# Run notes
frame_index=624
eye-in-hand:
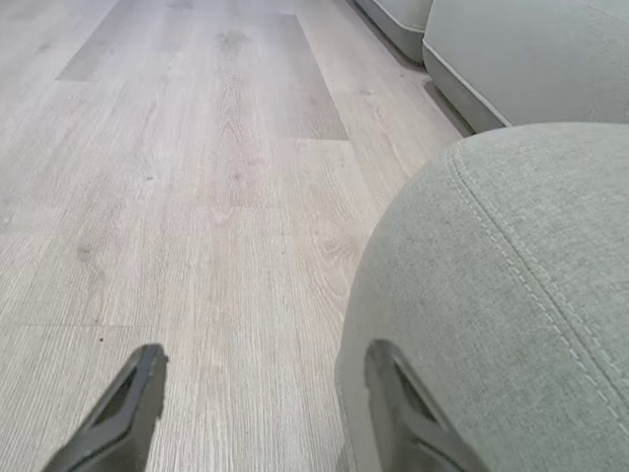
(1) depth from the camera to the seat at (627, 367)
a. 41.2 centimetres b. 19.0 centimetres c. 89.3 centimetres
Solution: b. 19.0 centimetres
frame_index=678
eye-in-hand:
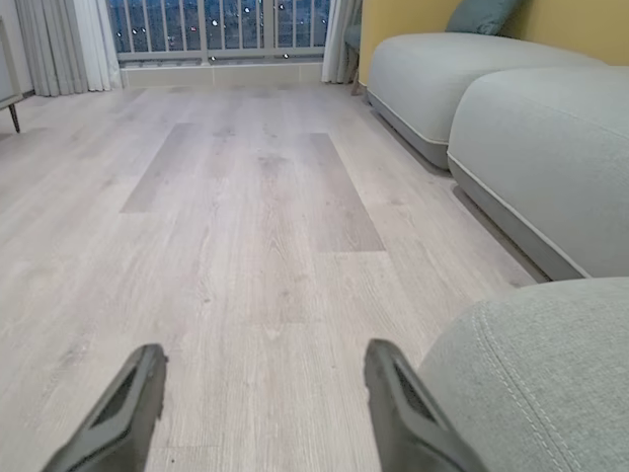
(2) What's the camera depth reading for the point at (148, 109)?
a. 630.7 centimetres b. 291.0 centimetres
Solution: b. 291.0 centimetres
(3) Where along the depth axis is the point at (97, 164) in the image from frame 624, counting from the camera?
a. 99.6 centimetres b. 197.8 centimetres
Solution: a. 99.6 centimetres
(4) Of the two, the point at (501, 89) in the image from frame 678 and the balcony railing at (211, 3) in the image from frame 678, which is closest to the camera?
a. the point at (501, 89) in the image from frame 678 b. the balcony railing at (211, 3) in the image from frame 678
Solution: a. the point at (501, 89) in the image from frame 678
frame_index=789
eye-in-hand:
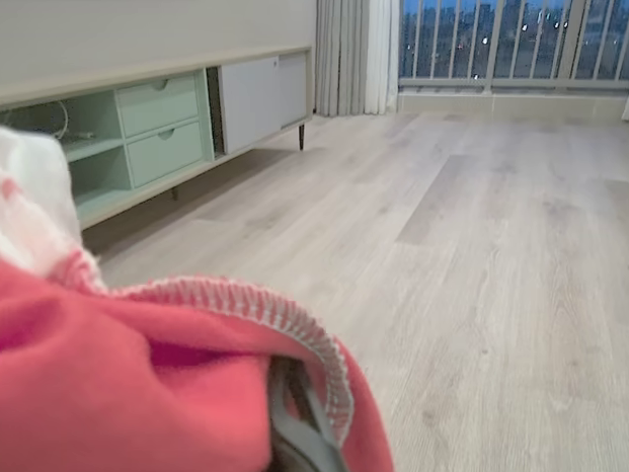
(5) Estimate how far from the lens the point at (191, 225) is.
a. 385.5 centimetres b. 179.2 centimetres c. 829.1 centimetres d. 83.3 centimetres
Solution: b. 179.2 centimetres
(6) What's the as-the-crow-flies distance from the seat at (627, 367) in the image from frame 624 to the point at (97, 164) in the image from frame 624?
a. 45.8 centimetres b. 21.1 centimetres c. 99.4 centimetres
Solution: c. 99.4 centimetres
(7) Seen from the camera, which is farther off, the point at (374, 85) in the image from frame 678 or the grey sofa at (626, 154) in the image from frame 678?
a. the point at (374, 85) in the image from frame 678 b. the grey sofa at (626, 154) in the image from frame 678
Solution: a. the point at (374, 85) in the image from frame 678
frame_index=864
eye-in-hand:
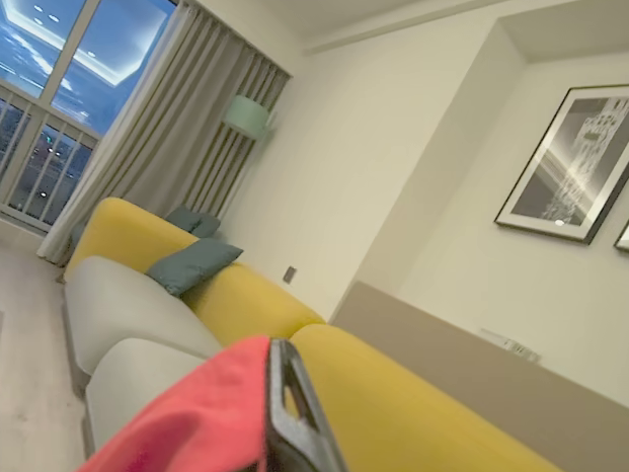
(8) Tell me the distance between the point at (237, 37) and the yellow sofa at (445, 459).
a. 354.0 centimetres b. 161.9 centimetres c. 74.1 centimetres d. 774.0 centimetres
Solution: a. 354.0 centimetres
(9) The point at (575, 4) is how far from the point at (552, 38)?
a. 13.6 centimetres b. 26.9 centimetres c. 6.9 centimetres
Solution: b. 26.9 centimetres
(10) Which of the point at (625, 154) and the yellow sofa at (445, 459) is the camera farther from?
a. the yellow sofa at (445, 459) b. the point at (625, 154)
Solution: b. the point at (625, 154)
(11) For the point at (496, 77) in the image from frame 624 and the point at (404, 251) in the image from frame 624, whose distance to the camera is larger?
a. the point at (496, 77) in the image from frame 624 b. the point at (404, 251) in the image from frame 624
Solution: a. the point at (496, 77) in the image from frame 624
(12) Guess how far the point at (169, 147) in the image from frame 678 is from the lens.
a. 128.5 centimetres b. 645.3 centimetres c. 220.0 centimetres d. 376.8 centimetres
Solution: c. 220.0 centimetres
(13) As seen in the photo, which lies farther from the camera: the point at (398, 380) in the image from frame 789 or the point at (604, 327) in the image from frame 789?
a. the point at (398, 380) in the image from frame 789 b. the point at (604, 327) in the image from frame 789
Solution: b. the point at (604, 327) in the image from frame 789
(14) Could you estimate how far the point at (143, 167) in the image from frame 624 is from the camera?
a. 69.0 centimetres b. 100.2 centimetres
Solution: b. 100.2 centimetres
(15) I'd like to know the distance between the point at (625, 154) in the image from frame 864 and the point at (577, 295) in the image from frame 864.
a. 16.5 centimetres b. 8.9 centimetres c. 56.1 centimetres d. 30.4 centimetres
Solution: c. 56.1 centimetres
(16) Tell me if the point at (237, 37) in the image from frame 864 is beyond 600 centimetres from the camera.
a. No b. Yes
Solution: a. No
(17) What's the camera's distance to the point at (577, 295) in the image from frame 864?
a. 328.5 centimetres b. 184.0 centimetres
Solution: b. 184.0 centimetres
